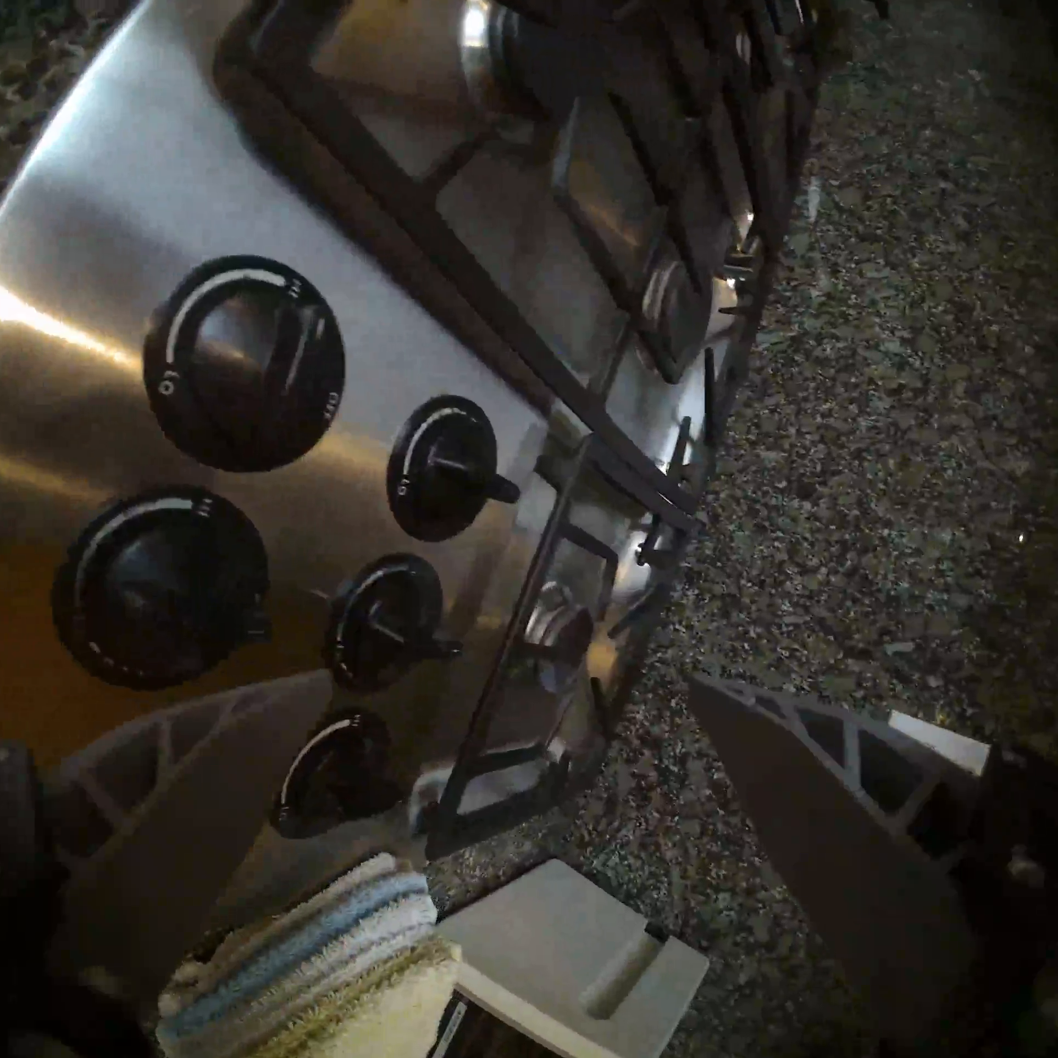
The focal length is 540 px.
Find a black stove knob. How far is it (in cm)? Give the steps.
Position in the image: (164, 581)
Edge pixels: (57, 626), (265, 552)
Span in the image = sqrt((265 - 57)^2 + (626 - 552)^2) = 221 px
Physical span ≈ 6.8 cm
Distance from the camera = focal length * physical span / span in the image = 540 * 6.8 / 221 = 16.6 cm
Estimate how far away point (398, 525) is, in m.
0.236
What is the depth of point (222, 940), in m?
0.222
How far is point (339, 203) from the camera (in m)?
0.172
